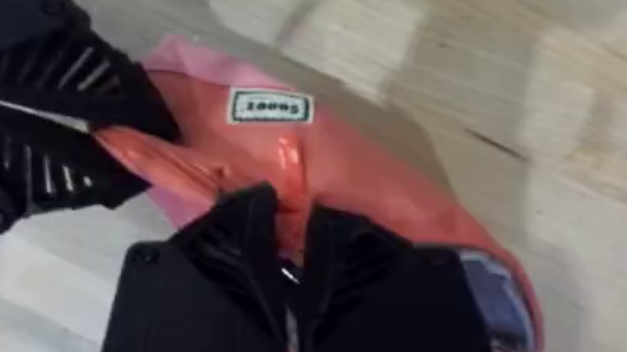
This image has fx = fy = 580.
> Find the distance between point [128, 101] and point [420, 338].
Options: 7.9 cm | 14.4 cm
14.4 cm
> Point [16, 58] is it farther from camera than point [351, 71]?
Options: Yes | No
No
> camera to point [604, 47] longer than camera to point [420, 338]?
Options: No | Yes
Yes
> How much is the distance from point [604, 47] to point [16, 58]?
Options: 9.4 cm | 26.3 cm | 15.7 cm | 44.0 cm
26.3 cm
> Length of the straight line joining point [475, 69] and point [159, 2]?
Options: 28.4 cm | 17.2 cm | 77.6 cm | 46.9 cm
17.2 cm
